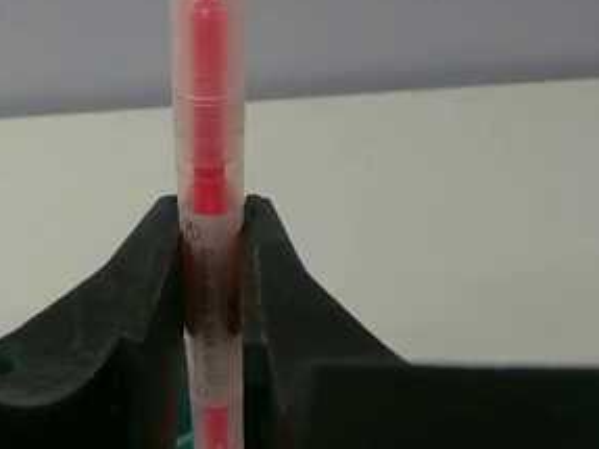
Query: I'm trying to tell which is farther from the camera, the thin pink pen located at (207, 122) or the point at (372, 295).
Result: point at (372, 295)
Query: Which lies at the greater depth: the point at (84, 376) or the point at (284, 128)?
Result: point at (284, 128)
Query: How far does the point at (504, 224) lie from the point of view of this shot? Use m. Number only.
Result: 0.415
